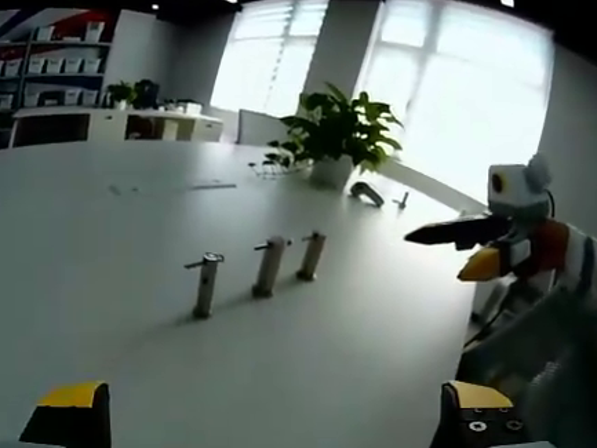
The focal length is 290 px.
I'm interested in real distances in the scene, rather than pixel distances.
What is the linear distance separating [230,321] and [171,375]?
8.5 centimetres

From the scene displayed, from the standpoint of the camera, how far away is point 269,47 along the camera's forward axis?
134.19 inches

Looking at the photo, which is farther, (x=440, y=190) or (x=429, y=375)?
(x=440, y=190)

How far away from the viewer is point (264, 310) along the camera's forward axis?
288mm

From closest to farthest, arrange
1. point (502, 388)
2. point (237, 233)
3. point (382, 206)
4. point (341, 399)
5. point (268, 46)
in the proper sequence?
point (341, 399) → point (502, 388) → point (237, 233) → point (382, 206) → point (268, 46)

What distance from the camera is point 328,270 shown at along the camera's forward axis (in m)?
0.414

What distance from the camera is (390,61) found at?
8.033 feet

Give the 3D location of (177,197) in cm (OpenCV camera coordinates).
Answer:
(-22.5, -5.3, 51.3)

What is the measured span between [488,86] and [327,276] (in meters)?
2.575

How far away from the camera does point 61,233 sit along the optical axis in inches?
11.35

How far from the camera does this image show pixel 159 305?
0.244 m

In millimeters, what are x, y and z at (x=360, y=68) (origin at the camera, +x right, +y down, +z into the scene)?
(643, -1567, 2582)

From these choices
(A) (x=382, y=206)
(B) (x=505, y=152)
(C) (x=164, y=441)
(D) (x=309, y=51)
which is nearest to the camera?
(C) (x=164, y=441)

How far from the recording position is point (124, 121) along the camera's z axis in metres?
2.414

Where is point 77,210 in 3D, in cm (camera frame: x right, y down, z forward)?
(-33.7, -3.2, 35.6)

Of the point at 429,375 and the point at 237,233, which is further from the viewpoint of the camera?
the point at 237,233

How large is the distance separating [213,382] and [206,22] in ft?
18.677

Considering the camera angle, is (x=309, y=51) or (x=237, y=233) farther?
(x=309, y=51)

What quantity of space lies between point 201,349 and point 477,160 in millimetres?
2553

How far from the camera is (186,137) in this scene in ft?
10.331

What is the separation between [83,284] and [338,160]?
861mm

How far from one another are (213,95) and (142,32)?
2.180 m

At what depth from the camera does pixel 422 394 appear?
23.0 cm
